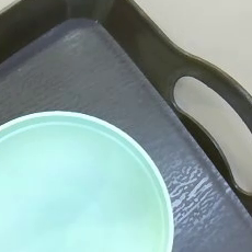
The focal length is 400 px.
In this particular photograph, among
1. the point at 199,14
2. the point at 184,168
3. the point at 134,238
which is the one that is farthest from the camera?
the point at 199,14

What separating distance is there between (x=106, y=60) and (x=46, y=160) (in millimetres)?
96

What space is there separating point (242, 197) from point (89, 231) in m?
0.108

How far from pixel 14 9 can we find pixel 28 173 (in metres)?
0.114

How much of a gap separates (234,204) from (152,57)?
0.345ft

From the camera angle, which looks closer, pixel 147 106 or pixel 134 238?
pixel 134 238

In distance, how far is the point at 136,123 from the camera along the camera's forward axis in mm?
252

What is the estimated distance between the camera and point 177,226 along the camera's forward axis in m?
0.237

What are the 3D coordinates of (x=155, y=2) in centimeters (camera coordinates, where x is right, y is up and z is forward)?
(2.2, 9.0, 28.1)

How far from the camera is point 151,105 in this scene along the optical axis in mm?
256

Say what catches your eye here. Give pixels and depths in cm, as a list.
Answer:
- mint bowl (56, 227): 18.5 cm

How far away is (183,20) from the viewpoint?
27.8 cm

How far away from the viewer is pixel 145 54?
25.5 centimetres

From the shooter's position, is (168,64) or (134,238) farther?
(168,64)

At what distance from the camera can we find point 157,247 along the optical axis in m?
0.180

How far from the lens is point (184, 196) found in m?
0.242

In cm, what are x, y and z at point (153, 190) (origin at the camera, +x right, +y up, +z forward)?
(1.4, -3.0, 18.7)

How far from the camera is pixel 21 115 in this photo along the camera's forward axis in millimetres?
250
